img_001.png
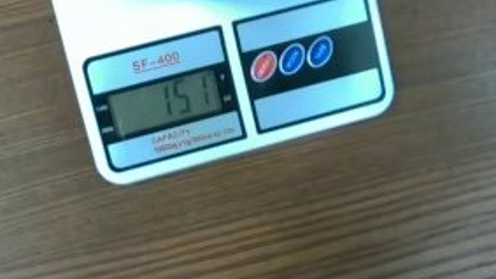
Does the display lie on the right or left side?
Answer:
left
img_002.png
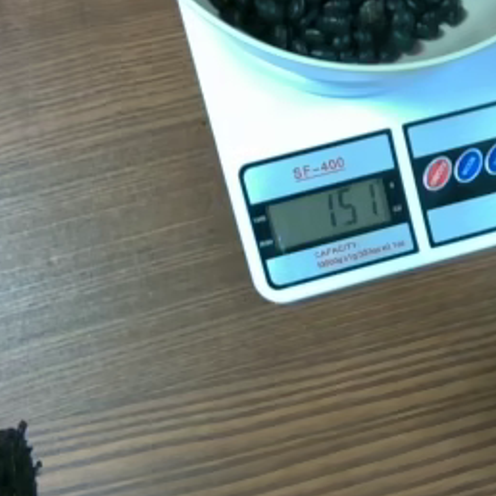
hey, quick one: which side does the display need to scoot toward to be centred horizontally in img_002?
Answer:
left
